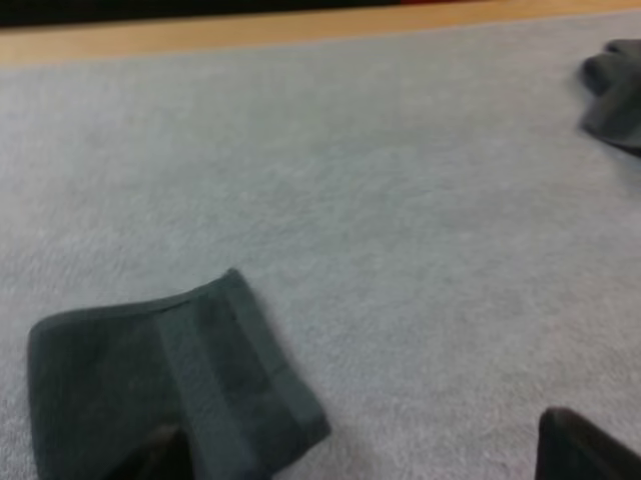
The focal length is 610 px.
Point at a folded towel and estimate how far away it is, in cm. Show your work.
Pixel: (171, 380)
Edges: (31, 429), (291, 364)
Size in the image = sqrt((291 - 31)^2 + (429 - 364)^2) = 268 px
Actual size: about 15.4 cm
Distance = focal length * actual size / size in the image = 610 * 15.4 / 268 = 35.1 cm
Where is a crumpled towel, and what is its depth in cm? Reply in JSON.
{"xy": [613, 90], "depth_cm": 52.3}
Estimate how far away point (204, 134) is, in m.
0.468
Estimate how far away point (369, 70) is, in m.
0.518
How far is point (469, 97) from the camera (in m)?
0.519
